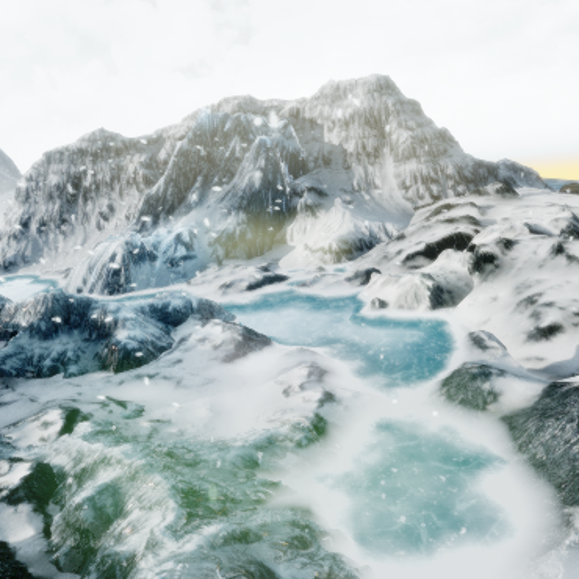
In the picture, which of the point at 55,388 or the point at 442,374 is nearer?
the point at 442,374

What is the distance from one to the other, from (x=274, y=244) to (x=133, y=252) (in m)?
4.47

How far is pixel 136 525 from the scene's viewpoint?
3908mm

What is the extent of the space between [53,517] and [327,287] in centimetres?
793

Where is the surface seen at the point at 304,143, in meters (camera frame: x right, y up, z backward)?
(0.58, 5.94, -20.35)

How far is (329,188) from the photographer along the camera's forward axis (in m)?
17.8

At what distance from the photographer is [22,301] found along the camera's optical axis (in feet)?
29.4

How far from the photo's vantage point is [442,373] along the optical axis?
686 cm

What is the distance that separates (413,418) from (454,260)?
4917mm

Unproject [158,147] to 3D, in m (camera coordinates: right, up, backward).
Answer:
(-6.01, 6.49, -22.83)

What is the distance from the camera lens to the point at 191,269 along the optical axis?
14.4m

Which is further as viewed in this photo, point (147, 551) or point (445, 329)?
point (445, 329)

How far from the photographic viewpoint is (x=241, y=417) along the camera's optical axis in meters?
6.14

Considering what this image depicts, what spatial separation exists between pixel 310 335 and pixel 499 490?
514 cm

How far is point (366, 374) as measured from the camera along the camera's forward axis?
7.15 meters

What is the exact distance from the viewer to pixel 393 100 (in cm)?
1922

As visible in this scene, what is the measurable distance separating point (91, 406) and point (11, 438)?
38.2 inches

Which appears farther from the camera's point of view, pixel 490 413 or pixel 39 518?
pixel 490 413

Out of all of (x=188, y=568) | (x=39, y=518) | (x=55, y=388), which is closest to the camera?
(x=188, y=568)

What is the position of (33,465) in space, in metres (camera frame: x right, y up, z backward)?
(-2.50, -1.71, -4.81)

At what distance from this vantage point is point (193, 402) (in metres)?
6.57

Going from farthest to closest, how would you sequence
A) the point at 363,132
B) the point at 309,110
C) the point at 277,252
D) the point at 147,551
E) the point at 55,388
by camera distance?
the point at 309,110 → the point at 363,132 → the point at 277,252 → the point at 55,388 → the point at 147,551

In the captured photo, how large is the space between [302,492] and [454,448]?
1740 millimetres
